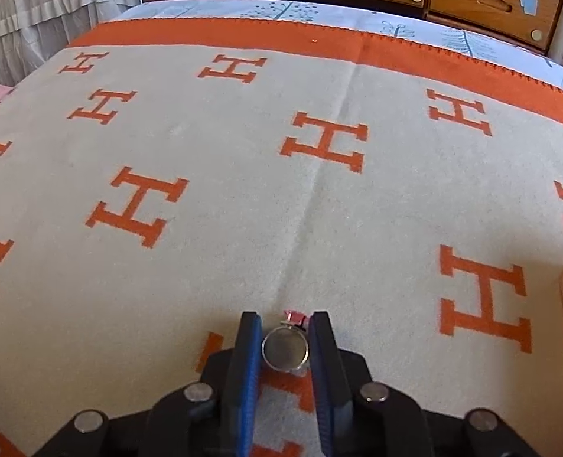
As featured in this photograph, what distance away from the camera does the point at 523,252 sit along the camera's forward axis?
5.93 inches

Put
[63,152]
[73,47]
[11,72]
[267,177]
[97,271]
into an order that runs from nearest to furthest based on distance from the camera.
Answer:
[97,271], [267,177], [63,152], [73,47], [11,72]

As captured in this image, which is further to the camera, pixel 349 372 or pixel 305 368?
pixel 305 368

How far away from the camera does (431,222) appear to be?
164 mm

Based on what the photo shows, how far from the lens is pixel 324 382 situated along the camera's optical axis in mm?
85

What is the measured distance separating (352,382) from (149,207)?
0.431 ft

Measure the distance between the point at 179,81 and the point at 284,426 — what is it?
245 millimetres

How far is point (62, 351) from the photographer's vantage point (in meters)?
0.125

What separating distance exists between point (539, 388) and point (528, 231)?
85mm

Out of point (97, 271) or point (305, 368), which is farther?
point (97, 271)

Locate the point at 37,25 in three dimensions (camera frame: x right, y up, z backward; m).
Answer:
(-0.937, 0.778, -0.987)

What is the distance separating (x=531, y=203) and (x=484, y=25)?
791 mm

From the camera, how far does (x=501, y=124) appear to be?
0.218 m

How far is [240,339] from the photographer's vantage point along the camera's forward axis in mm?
104

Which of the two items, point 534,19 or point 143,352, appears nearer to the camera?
point 143,352

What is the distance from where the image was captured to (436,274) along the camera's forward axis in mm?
145

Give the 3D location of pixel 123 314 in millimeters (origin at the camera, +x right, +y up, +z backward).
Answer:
(-65, -36, -137)

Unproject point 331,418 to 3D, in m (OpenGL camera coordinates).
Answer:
(0.011, -0.043, -0.074)

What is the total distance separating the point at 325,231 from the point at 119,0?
47.72 inches

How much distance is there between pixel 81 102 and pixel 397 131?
0.788 ft

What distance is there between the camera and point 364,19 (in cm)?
34.9

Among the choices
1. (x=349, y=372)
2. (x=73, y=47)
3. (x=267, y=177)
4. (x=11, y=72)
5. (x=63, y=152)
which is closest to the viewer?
(x=349, y=372)

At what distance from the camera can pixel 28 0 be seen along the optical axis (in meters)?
0.904
